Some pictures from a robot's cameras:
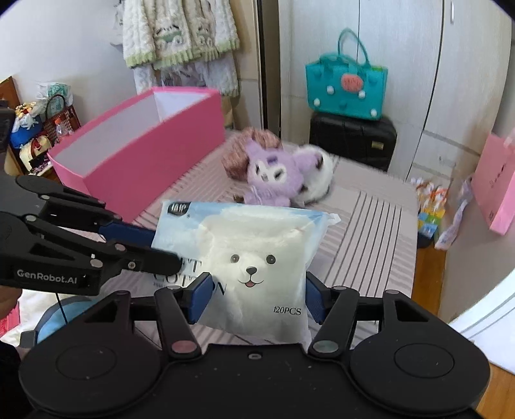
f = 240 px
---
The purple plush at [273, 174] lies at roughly 277 millimeters from the camera.
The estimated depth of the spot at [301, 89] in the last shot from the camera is 984 millimeters.
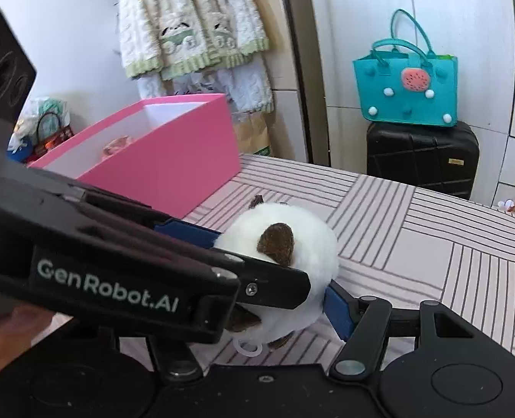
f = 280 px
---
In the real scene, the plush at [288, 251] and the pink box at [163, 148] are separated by 206 millimeters, point to point.
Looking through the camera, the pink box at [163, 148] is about 274 millimeters away.
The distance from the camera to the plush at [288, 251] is 119 millimeters.
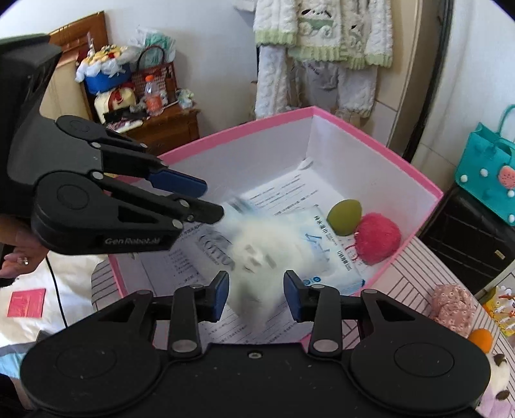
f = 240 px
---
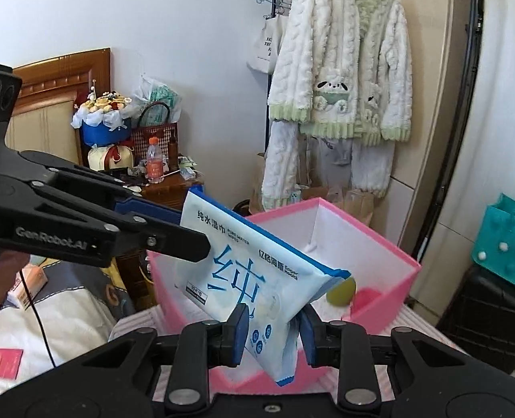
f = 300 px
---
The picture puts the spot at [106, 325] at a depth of 669 millimeters.
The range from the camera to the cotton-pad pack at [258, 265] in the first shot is 146 millimeters.
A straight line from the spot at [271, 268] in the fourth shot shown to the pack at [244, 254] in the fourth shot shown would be 19 millimeters long.
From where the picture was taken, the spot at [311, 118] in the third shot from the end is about 1286 millimeters away.
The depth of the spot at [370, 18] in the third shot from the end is 727 millimeters.
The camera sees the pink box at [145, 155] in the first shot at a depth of 302 millimeters.
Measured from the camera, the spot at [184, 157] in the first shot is 381 millimeters away.
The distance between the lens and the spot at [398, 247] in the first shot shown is 274 millimeters.
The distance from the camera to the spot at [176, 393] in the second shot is 46 millimeters.
